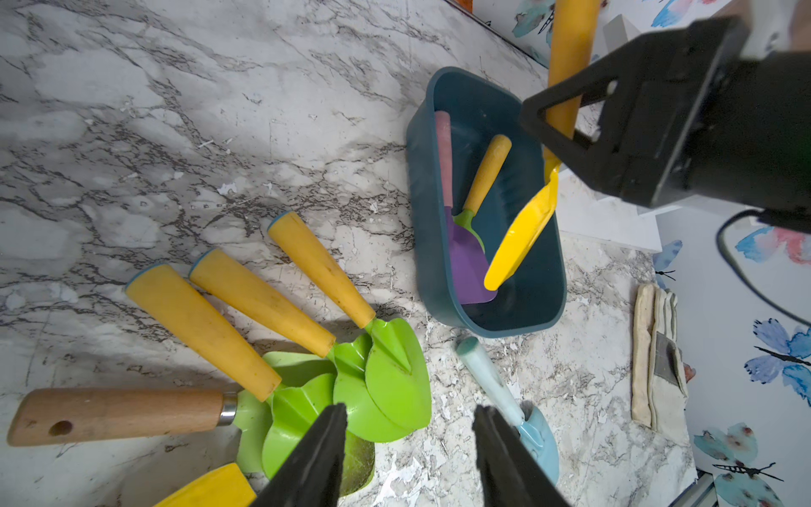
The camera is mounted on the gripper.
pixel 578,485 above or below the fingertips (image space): Below
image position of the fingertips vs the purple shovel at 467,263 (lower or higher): Lower
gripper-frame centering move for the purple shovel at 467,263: Right by 0.060 m / down by 0.048 m
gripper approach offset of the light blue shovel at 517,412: 0.136 m
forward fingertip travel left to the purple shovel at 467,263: 0.197 m
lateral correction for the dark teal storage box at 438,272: Right
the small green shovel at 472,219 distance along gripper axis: 0.260 m
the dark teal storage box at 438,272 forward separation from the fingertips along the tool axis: 0.144 m
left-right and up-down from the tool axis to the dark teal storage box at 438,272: Right by 0.025 m / down by 0.029 m
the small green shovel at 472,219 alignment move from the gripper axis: Right by 0.076 m / down by 0.027 m
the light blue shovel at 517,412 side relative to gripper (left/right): Right
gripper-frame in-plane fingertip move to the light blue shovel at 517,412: Right by 0.114 m / down by 0.183 m
